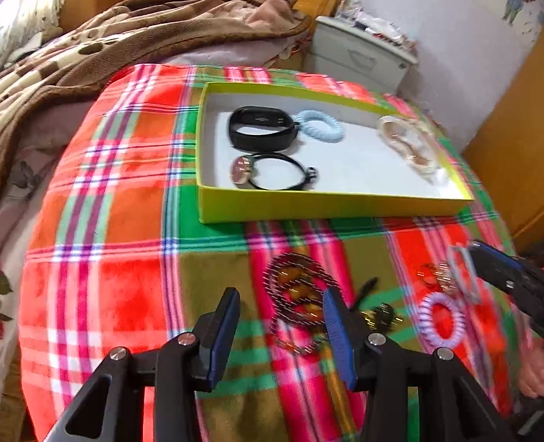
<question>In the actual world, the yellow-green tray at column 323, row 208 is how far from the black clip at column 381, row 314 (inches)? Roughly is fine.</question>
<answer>3 inches</answer>
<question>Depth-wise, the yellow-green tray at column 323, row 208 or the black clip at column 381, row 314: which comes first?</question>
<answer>The black clip</answer>
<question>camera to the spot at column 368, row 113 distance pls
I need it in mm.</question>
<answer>261 millimetres</answer>
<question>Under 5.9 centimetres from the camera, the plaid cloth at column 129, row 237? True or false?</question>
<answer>False</answer>
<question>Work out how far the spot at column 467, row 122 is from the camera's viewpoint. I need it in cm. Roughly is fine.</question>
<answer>95 centimetres</answer>
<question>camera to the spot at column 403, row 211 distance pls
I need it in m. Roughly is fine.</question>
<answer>0.18 metres</answer>
